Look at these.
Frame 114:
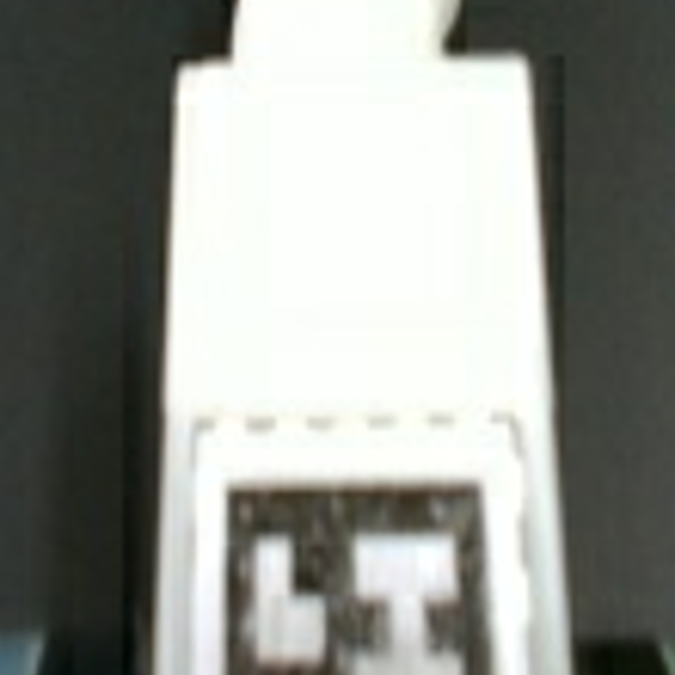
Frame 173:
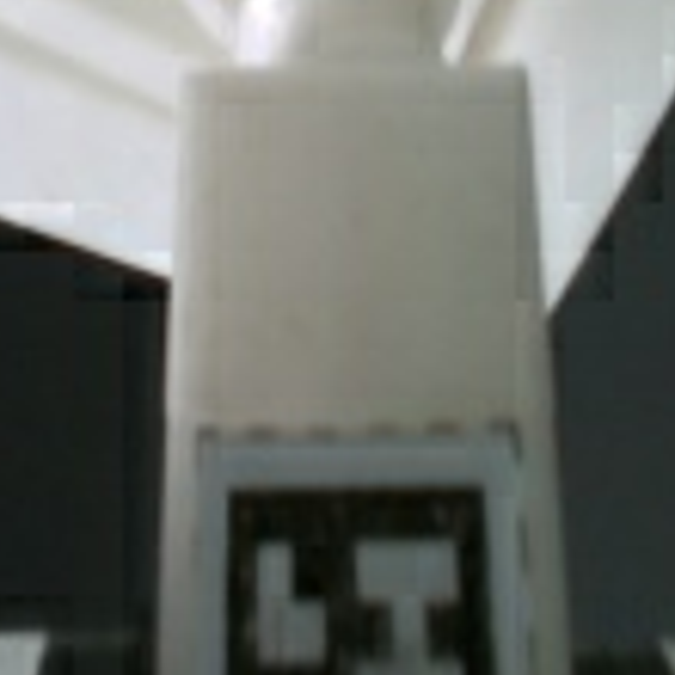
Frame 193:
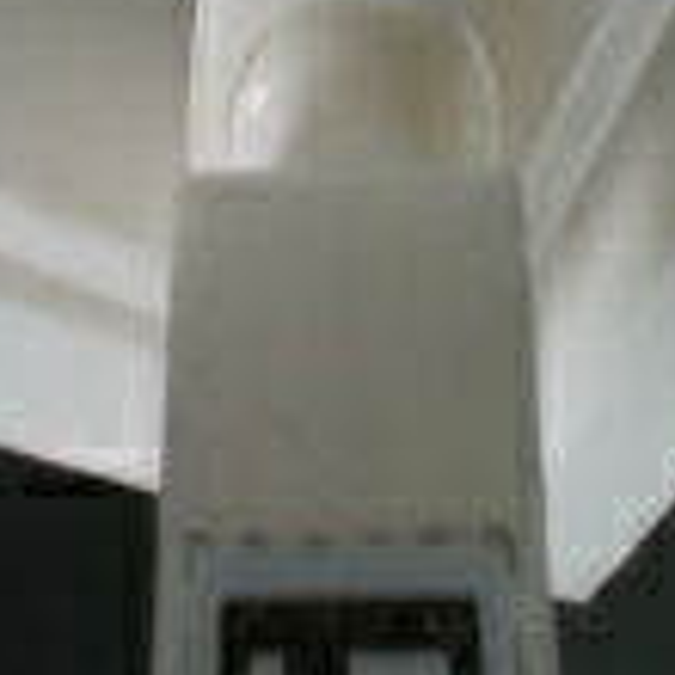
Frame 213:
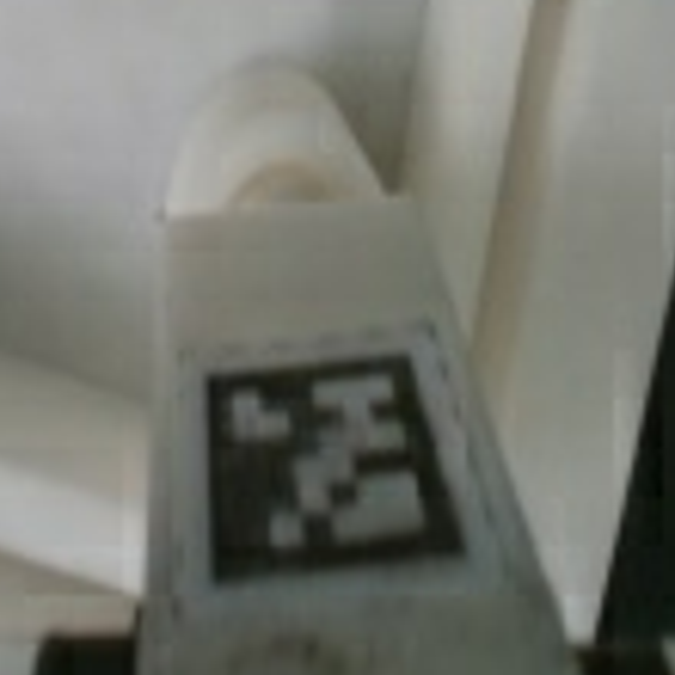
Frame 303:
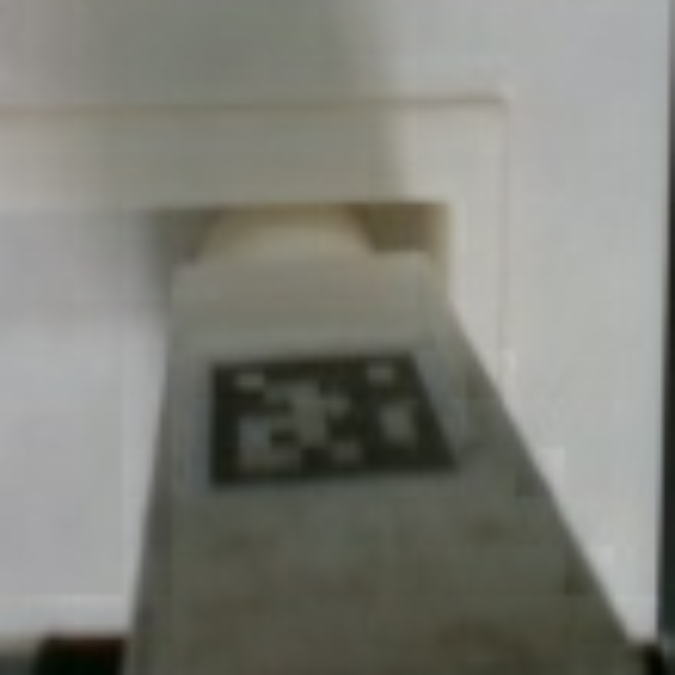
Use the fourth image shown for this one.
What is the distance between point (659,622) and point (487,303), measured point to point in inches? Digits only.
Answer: 2.4
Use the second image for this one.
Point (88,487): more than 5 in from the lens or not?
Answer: yep
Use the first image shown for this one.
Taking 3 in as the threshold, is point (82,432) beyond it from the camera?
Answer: yep
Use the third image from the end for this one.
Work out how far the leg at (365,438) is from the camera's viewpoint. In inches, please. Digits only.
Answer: 3.1
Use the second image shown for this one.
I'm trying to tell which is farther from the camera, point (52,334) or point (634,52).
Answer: point (52,334)
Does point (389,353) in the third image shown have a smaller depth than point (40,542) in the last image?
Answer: yep
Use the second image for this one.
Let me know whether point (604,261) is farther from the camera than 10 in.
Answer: nope
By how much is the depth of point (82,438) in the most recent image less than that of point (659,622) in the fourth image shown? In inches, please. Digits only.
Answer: 1.3
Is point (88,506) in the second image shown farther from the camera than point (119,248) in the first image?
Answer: yep
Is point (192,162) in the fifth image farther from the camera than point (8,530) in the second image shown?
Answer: nope
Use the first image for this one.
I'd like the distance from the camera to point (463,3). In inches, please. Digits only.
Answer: 4.8
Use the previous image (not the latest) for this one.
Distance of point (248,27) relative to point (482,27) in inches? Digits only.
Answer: 1.4
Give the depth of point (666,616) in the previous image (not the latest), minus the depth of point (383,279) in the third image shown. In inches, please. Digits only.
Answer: 3.8
